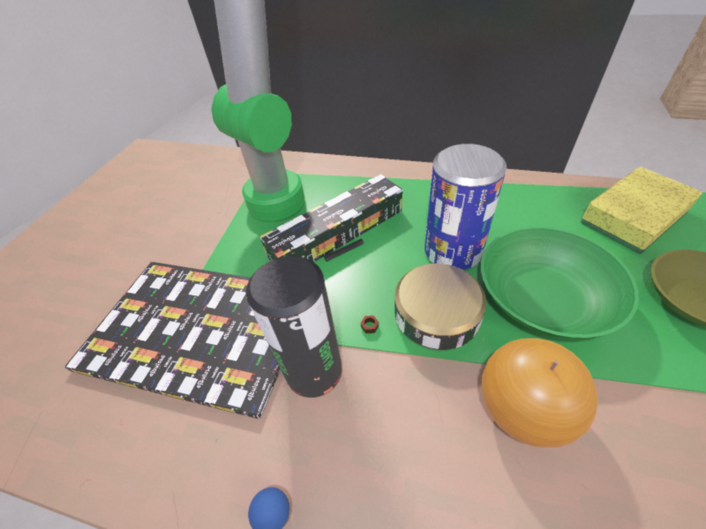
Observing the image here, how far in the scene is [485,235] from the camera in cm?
37.7

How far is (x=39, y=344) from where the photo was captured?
38.6cm

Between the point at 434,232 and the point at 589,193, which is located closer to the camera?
the point at 434,232

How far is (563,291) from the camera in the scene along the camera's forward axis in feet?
1.229

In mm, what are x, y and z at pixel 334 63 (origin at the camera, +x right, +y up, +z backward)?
(-41, 429, -781)

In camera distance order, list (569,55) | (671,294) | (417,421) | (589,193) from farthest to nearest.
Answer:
(569,55), (589,193), (671,294), (417,421)

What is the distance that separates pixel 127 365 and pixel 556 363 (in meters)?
0.367

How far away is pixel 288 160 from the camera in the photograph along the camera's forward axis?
0.591m

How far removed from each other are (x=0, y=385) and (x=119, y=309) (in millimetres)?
121

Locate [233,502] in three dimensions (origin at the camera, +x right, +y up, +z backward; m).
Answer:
(-0.090, -0.180, -0.276)

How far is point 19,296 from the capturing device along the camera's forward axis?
43.3 cm

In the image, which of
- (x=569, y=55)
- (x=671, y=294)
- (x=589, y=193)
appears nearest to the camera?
(x=671, y=294)

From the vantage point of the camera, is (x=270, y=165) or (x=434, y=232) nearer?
(x=434, y=232)

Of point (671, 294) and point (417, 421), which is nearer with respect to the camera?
point (417, 421)

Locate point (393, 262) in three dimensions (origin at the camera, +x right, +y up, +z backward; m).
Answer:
(0.047, 0.003, -0.424)

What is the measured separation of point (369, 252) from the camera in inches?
17.21

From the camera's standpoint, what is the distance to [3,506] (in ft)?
3.621

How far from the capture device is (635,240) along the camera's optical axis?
400mm

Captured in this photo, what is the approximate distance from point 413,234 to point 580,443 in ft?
0.869

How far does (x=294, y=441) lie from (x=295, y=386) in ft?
0.142

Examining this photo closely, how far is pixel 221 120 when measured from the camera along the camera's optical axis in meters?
0.409

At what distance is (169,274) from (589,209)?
493 millimetres

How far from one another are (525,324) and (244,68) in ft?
1.190
